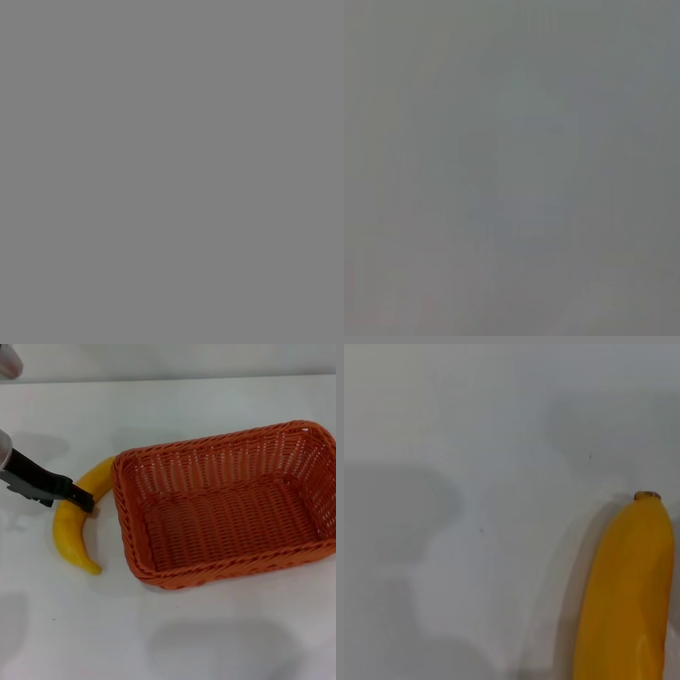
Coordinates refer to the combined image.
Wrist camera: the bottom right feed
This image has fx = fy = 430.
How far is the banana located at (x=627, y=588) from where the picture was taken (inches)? Roughly 7.7 in
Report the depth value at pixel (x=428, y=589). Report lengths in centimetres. Roughly 20.4 cm
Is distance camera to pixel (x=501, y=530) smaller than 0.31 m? Yes
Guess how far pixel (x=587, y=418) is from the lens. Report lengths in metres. Roughly 0.251 m
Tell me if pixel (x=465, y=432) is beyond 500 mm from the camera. No
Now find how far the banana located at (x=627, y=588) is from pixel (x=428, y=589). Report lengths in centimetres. Roughly 9.3 cm
